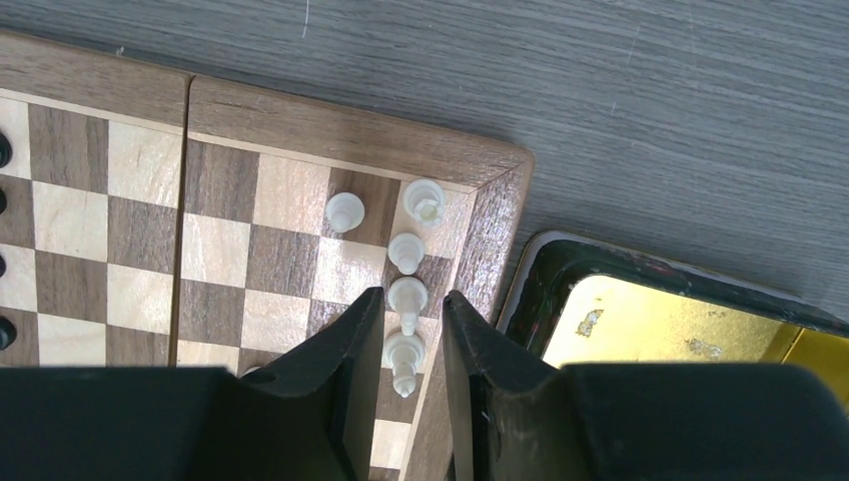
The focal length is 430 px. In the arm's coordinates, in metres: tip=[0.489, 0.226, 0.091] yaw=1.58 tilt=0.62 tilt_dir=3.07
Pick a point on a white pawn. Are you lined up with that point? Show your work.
White pawn: at (401, 346)
Spot straight below the gripper: (406, 262)
Gap right in the image: about -0.002 m
Gap up in the image: about -0.040 m
Image right, in the arm's axes = (cos(yaw), sin(yaw)) = (cos(1.58), sin(1.58)) = (-0.009, 1.000)
Image up, in the arm's axes = (-sin(yaw), cos(yaw)) = (-1.000, -0.009)
Move = gap right * image right + gap up * image up = -0.002 * (-0.009, 1.000) + (-0.040) * (-1.000, -0.009) = (0.040, -0.002) m
Target = tip + move = (0.489, 0.226) + (0.040, -0.002) = (0.529, 0.224) m
Length of the move = sqrt(0.040^2 + (-0.002)^2) = 0.040 m
Lined up (within 0.02 m)? 0.040 >= 0.02, so no
